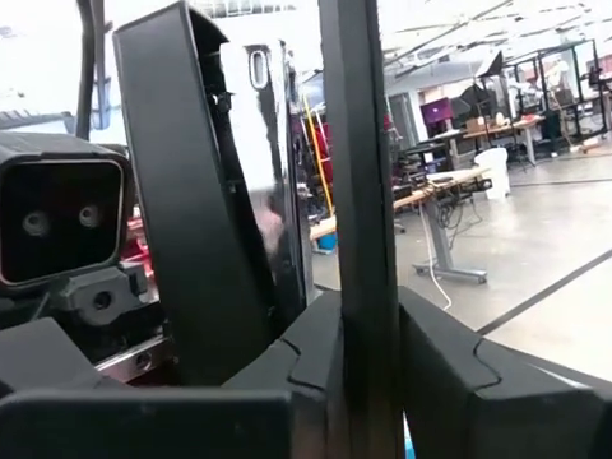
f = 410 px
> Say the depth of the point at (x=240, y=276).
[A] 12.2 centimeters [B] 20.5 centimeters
[A] 12.2 centimeters
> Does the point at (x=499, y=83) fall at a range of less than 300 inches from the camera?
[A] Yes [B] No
[A] Yes
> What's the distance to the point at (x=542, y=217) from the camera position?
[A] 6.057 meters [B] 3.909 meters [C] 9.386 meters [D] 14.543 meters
[B] 3.909 meters
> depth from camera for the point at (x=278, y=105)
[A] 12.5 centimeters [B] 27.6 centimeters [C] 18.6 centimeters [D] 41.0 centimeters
[A] 12.5 centimeters
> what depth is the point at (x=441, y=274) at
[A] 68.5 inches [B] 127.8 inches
[B] 127.8 inches
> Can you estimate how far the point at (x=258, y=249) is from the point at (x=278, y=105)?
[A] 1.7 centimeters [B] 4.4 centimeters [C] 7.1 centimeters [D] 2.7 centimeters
[B] 4.4 centimeters
